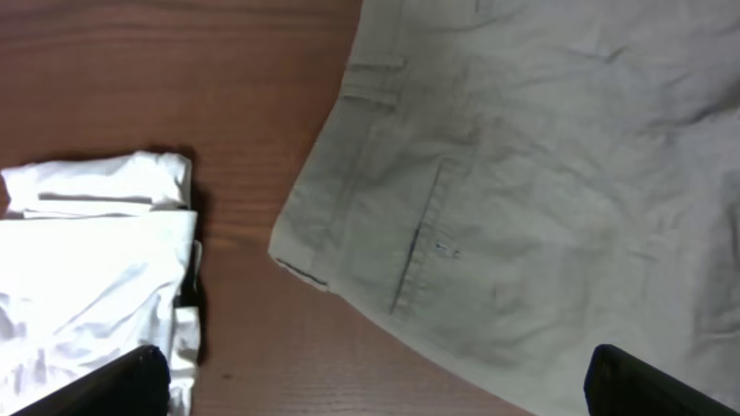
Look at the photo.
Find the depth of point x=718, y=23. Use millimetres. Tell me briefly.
390 mm from the camera.
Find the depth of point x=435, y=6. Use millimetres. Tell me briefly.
406 mm from the camera.
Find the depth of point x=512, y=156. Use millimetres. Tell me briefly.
375 mm from the camera.
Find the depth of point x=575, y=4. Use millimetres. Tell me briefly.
400 mm from the camera.
